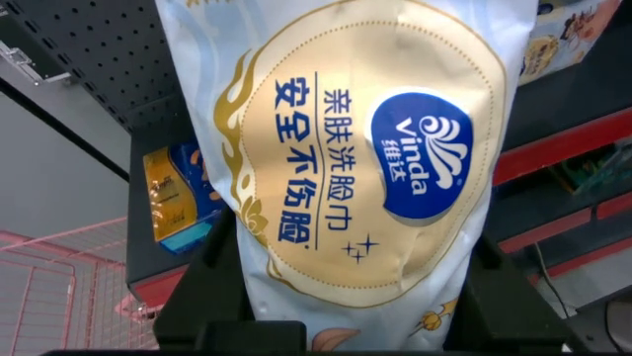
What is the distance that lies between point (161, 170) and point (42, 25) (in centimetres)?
24.7

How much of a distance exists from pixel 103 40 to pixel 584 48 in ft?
2.220

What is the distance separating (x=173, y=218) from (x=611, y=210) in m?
0.958

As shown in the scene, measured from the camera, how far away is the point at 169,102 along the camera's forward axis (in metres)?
0.557

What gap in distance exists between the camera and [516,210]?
0.780 meters

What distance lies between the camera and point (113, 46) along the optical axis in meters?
0.468

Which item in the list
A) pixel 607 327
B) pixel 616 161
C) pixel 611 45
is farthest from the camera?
pixel 616 161

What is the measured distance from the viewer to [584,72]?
464mm

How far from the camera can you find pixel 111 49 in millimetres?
471

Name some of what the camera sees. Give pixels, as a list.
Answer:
- red wire cart (59, 287)
- white tissue pack (365, 169)

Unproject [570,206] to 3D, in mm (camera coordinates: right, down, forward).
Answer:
(598, 49, 754)

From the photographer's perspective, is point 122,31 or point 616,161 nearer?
point 122,31

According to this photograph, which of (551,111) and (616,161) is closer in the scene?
(551,111)

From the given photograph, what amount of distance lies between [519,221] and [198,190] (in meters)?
0.732

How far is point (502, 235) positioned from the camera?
29.83 inches

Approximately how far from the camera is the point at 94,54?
47.0 cm

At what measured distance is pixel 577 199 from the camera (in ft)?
2.492

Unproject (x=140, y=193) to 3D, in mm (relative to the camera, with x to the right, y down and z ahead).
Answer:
(-266, 13, 496)
